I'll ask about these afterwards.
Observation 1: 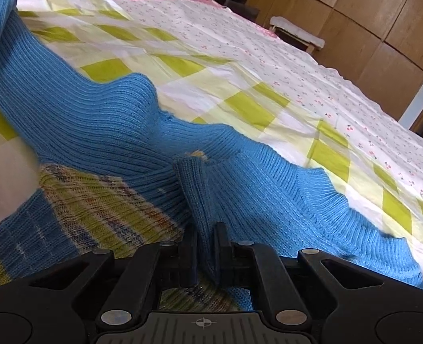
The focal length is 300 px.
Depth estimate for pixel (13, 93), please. 17.6 centimeters.
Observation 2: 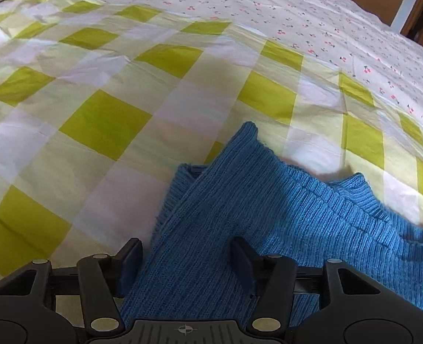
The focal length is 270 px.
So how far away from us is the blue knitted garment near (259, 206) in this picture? 16.1 centimeters.
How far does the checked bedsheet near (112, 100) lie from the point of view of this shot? 21.7 centimeters.
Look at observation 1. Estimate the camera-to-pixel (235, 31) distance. 79.0 centimeters.
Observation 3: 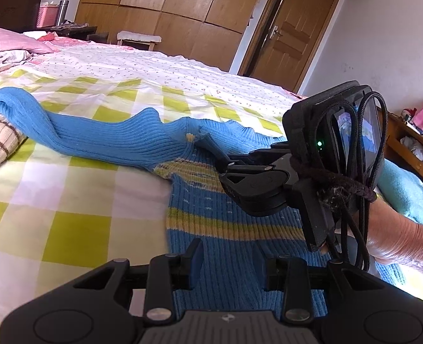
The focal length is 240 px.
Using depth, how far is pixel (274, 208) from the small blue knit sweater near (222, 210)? 7.6 centimeters.
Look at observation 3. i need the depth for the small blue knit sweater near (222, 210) 23.8 centimeters.
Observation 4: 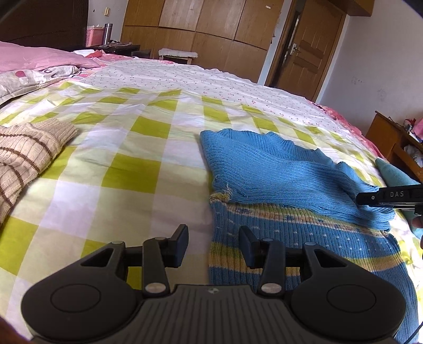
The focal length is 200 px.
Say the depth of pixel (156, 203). 17.9 centimeters.
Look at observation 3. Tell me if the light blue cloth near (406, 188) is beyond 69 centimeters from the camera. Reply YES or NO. NO.
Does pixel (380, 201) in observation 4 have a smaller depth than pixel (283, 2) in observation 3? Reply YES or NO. YES.
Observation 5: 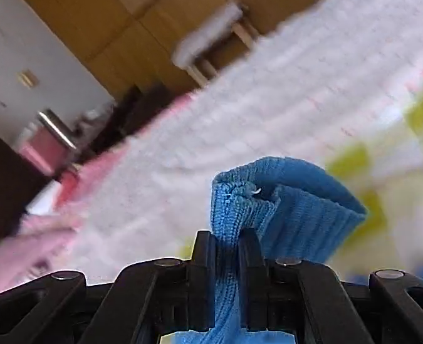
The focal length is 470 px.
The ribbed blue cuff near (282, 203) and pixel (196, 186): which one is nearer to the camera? The ribbed blue cuff near (282, 203).
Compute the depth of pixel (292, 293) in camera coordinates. 9.8 centimeters.
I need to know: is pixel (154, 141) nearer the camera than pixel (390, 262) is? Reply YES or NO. NO.
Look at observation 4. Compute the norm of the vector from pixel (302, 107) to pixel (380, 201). 71.4 centimeters.
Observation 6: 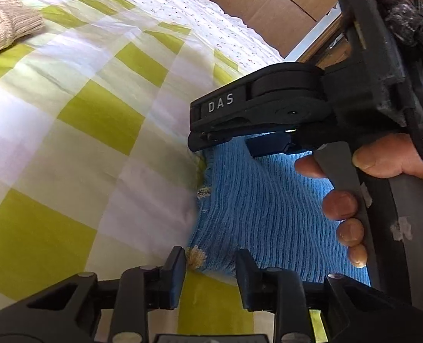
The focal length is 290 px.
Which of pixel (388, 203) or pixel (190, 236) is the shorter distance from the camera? Pixel (388, 203).
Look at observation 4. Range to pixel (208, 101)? 46.9 centimeters.
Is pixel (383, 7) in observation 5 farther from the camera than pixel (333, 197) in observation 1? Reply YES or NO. YES.
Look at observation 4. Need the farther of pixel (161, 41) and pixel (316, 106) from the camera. Pixel (161, 41).
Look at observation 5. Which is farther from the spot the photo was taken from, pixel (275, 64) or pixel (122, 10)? Pixel (122, 10).
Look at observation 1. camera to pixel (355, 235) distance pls 22.3 centimeters.
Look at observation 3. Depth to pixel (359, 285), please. 6.9 centimeters.
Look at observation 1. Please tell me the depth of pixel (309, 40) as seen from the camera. 166.0 centimeters.
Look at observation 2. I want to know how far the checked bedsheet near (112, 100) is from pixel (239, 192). 13.6 centimeters.
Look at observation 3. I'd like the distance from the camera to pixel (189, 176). 26.1 centimeters.
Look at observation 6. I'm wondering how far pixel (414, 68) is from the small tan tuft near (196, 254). 14.8 centimeters.
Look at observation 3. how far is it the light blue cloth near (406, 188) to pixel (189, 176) 49.3 centimeters.
